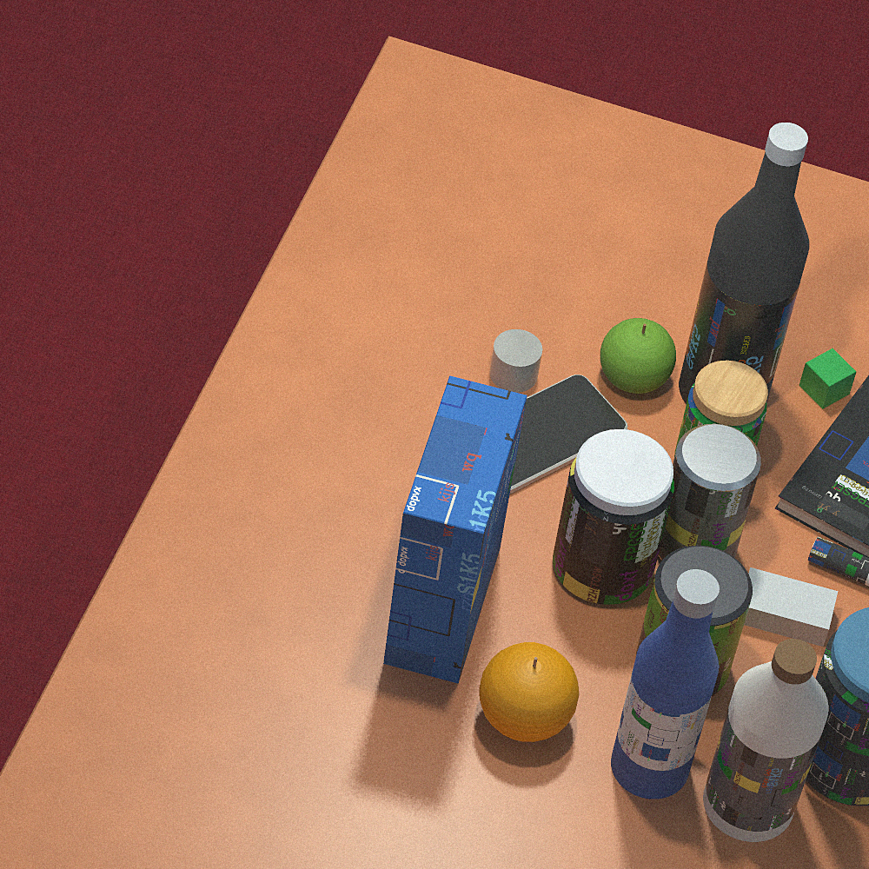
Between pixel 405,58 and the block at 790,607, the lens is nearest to the block at 790,607.
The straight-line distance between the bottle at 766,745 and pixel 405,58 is 3 feet.
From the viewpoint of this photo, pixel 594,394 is 8 feet away.
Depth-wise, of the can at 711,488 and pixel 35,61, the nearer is the can at 711,488.
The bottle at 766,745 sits 7 feet from the camera.
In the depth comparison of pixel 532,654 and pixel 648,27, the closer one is pixel 532,654.
